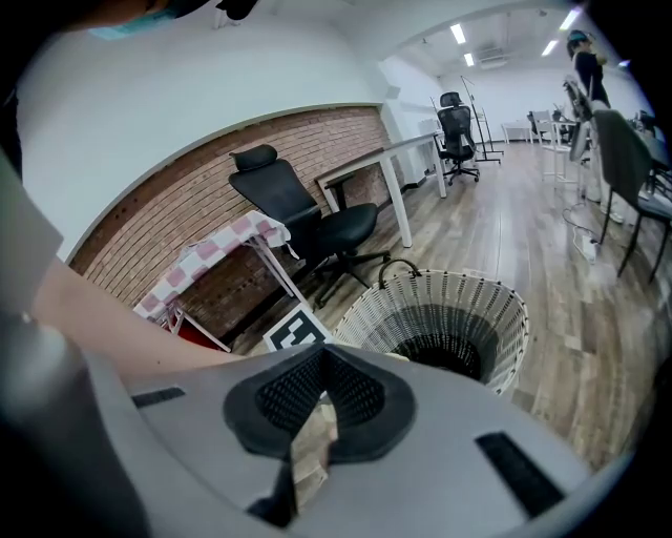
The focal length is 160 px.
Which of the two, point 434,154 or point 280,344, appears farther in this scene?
point 434,154

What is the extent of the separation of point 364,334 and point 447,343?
1.051 ft

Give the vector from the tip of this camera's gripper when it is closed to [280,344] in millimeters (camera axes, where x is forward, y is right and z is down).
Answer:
(58, -45, 31)

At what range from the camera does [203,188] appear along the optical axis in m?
0.89

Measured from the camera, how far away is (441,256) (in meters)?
0.90

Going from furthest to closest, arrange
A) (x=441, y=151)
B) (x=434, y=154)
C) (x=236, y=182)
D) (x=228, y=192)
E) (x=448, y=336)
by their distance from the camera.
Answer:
(x=441, y=151) > (x=434, y=154) > (x=228, y=192) > (x=236, y=182) > (x=448, y=336)

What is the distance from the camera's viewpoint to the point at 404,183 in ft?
7.22

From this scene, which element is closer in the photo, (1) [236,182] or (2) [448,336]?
(2) [448,336]

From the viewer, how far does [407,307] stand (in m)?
0.47

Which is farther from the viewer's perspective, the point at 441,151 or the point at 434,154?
the point at 441,151

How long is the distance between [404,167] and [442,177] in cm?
84.7

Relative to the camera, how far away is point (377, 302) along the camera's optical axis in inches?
17.88

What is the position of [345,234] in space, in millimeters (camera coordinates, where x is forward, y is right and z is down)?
(687, 83, -152)

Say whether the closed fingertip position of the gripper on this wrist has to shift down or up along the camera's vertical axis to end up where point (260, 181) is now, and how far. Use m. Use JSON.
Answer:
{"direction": "up", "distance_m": 0.583}

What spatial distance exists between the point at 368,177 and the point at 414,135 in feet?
4.53

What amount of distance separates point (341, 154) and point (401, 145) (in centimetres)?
82.5

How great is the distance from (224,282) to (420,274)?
1271 mm

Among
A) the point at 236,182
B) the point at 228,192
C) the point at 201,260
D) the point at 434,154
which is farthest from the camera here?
the point at 434,154

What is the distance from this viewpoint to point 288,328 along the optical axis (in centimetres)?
17.4

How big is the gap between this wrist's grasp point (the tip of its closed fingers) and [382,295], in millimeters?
387

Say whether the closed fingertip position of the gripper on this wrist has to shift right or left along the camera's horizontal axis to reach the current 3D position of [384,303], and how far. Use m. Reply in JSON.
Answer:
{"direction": "right", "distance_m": 0.184}

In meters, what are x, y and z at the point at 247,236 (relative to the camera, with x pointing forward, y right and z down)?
(0.631, -0.341, -0.138)

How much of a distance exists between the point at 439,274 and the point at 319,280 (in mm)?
1039

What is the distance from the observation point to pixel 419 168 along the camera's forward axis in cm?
210.7

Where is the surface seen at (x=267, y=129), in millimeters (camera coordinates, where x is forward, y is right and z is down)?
(1029, -501, -1173)

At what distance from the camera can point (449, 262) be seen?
2.758 feet

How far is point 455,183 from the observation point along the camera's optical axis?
167.9 centimetres
